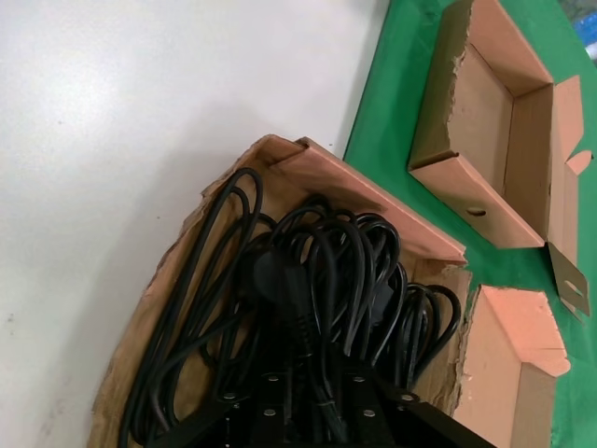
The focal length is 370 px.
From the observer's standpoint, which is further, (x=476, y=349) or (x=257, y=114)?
(x=476, y=349)

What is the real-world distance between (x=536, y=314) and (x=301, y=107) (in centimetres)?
28.8

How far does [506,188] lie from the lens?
1.491 ft

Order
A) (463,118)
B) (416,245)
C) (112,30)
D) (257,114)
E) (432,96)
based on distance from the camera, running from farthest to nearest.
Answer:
1. (463,118)
2. (432,96)
3. (416,245)
4. (257,114)
5. (112,30)

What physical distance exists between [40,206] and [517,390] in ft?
1.543

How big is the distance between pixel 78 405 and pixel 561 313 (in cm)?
55.9

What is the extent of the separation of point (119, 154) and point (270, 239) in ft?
0.337

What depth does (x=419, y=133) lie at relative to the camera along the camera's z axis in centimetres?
35.9

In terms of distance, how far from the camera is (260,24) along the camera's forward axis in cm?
29.3

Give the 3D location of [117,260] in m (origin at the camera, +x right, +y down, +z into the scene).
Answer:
(-0.101, 0.019, 0.200)

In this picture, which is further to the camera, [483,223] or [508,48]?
[508,48]

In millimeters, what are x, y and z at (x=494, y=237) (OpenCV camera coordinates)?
(217, 13, 405)

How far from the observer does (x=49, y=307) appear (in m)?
0.178

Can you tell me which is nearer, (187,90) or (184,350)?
(184,350)

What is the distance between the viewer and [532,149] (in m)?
0.455

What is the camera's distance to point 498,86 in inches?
19.47

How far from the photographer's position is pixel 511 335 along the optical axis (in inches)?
14.98

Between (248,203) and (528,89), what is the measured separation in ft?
1.535

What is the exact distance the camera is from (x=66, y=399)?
176mm

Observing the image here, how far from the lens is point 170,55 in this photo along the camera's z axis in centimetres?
24.1

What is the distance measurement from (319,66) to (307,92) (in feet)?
0.112

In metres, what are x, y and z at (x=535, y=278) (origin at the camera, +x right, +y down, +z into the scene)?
(0.306, 0.069, 0.470)

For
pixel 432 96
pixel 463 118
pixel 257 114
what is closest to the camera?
pixel 257 114
